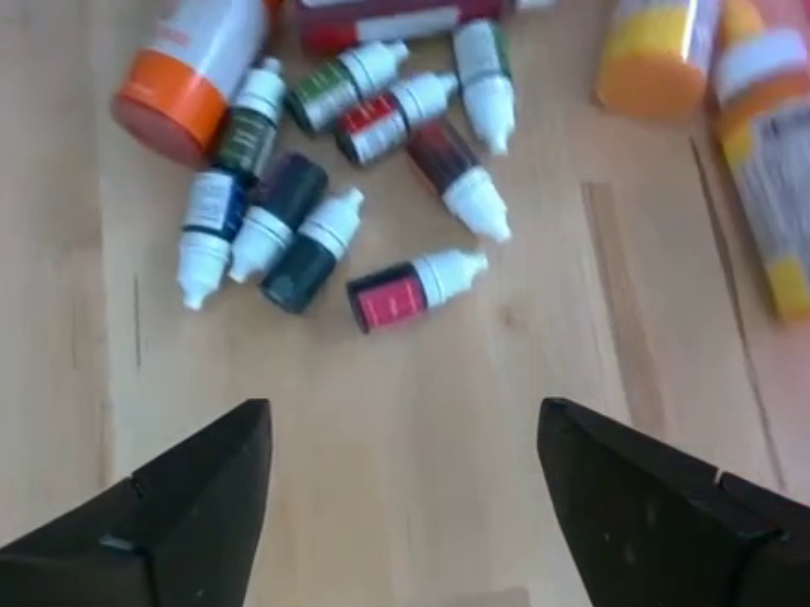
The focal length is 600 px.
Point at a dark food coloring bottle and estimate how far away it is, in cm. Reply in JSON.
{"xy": [294, 283], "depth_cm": 19.9}
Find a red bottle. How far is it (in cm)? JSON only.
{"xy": [331, 28], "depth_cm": 21.8}
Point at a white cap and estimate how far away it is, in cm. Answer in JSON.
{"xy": [764, 56], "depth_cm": 19.8}
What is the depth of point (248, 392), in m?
0.21
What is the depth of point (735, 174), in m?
0.21
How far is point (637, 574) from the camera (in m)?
0.08
